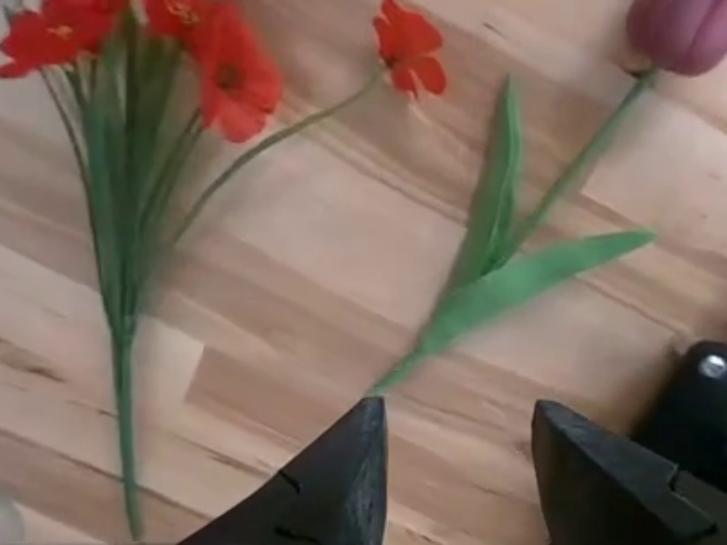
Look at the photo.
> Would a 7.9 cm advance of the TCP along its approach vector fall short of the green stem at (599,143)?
yes
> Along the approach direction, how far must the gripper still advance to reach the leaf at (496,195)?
About 12.8 cm along the axis.
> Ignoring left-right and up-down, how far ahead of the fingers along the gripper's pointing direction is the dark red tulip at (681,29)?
About 10.5 cm, forward only.
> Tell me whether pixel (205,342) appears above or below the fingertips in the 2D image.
Pixel (205,342) appears above the fingertips in the 2D image.
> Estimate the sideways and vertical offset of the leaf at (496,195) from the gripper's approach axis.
To line the gripper up with the leaf at (496,195) in its own frame, it should move 2.1 cm to the right and 2.3 cm up.
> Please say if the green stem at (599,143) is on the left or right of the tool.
Right for the green stem at (599,143).
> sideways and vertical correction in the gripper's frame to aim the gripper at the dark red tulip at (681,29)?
In the gripper frame, pointing the fingers straight at the dark red tulip at (681,29) calls for a shift of 7.3 cm to the right and 7.8 cm up.
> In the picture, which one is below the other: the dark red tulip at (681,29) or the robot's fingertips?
In the picture, the robot's fingertips are below the dark red tulip at (681,29).
